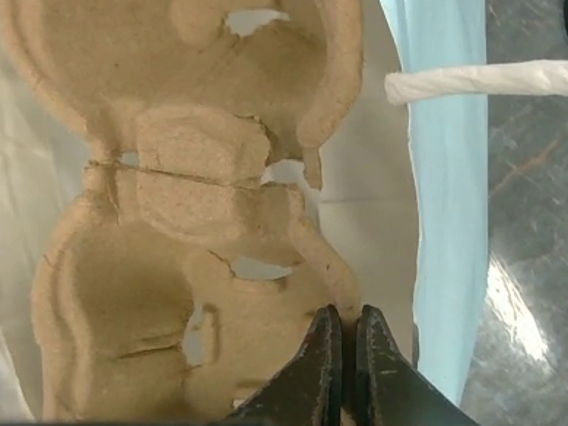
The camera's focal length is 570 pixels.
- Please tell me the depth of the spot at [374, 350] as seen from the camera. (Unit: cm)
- approx. 10.5 centimetres
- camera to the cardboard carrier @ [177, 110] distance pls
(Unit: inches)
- approx. 5.4 inches
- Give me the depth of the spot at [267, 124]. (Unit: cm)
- approx. 13.1 centimetres
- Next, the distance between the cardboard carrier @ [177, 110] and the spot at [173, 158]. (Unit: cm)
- approx. 1.1 centimetres
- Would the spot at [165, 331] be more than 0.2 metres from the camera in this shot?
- no
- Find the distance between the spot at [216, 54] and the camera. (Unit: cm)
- approx. 13.7 centimetres
